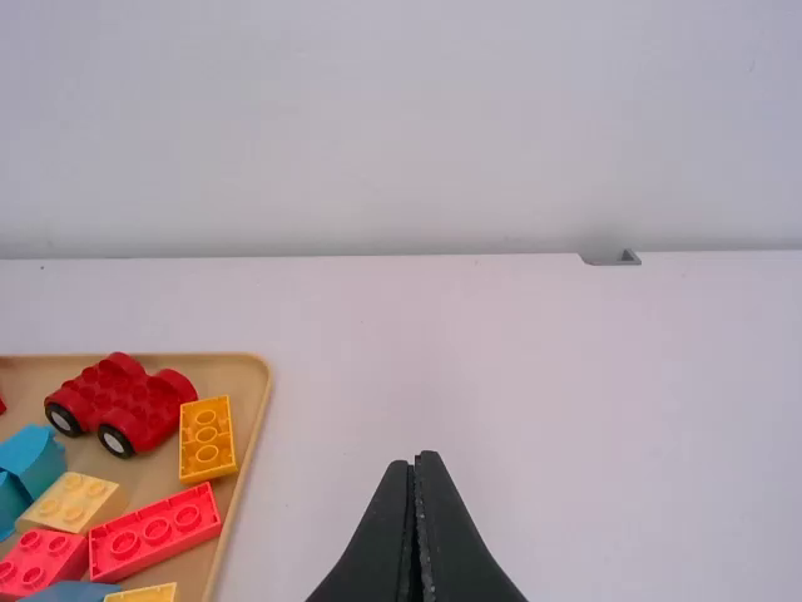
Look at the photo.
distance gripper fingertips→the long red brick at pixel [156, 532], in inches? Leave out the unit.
9

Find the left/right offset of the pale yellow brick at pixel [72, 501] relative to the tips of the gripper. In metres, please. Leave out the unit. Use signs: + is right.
-0.19

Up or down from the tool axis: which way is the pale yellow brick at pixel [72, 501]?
down

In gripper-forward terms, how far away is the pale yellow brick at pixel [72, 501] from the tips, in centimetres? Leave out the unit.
13

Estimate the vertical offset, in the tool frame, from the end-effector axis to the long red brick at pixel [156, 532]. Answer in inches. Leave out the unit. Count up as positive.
-6

